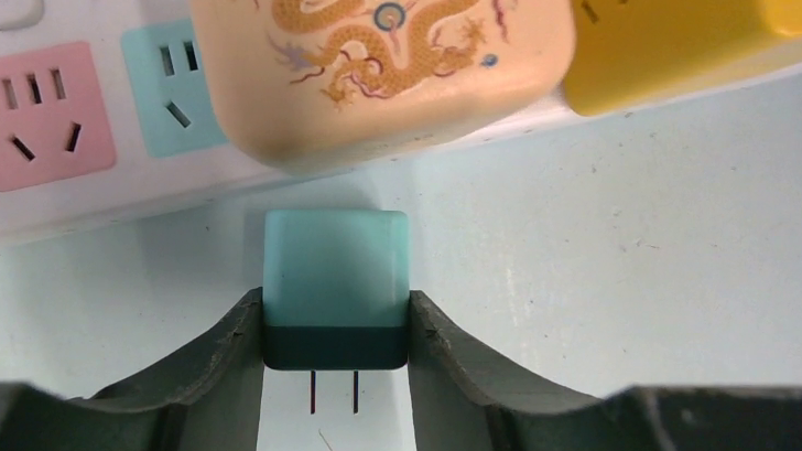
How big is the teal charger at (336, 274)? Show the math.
Real span: about 4.5 cm
Opposite edges: (336, 210), (336, 369)
Apparent span = 369 - 210 = 159 px
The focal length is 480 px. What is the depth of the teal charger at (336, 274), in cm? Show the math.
Distance = focal length * real span / apparent span = 480 * 4.5 / 159 = 13.6 cm
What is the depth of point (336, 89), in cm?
6.9
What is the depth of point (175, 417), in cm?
6.5
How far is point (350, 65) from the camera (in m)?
0.069
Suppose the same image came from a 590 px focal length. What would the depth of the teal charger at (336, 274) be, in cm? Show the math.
Distance = focal length * real span / apparent span = 590 * 4.5 / 159 = 16.7 cm
